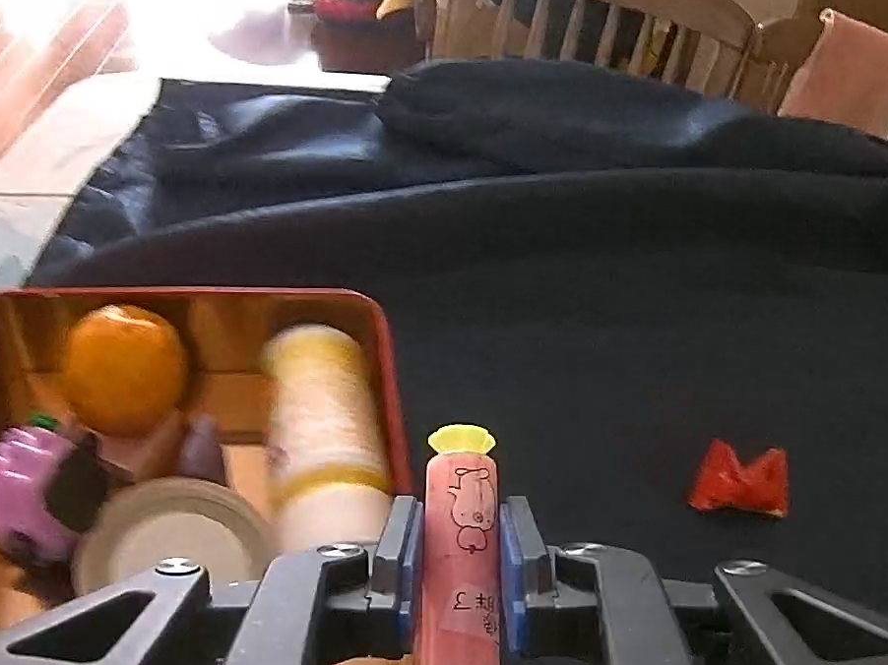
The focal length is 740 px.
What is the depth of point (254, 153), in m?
0.462
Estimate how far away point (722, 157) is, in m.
0.501
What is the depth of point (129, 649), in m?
0.070
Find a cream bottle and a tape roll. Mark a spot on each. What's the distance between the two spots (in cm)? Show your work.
Cream bottle: pixel (330, 432), depth ≈ 27.3 cm
Tape roll: pixel (172, 535), depth ≈ 25.7 cm
Gap across the image ≈ 7.1 cm
Depth gap = 27.3 − 25.7 = 1.6 cm
Straight-line distance = √(gap across the image² + depth gap²) = √(7.1² + 1.6²) = 7.3 cm
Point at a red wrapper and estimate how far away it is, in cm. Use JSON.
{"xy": [740, 478], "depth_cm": 33.0}
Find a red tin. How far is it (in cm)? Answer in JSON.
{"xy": [377, 352], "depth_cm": 30.4}
